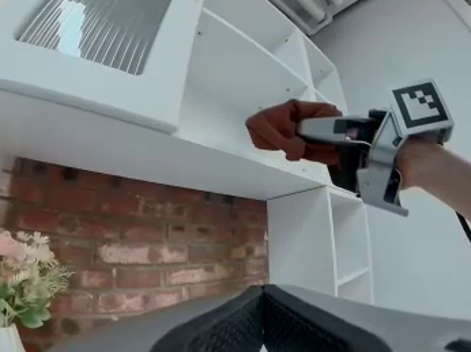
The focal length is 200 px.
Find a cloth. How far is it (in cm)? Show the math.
Position in the image: (277, 129)
Endpoints: (290, 160), (293, 101)
Apparent span = √((293 - 290)² + (160 - 101)²) = 59 px
Real span ≈ 8.7 cm
Distance = focal length · real span / apparent span = 200 · 8.7 / 59 = 29.5 cm
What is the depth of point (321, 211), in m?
0.527
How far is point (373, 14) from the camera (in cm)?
110.2
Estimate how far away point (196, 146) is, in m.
0.296
